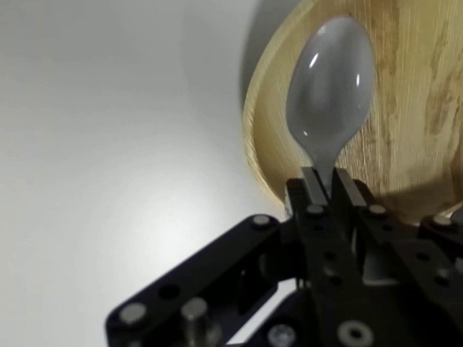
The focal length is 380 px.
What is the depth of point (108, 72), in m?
0.245
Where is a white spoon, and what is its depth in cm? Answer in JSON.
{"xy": [331, 81], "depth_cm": 16.5}
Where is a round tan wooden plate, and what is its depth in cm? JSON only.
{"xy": [454, 59], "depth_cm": 29.0}
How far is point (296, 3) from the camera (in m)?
0.244
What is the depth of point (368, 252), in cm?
11.5
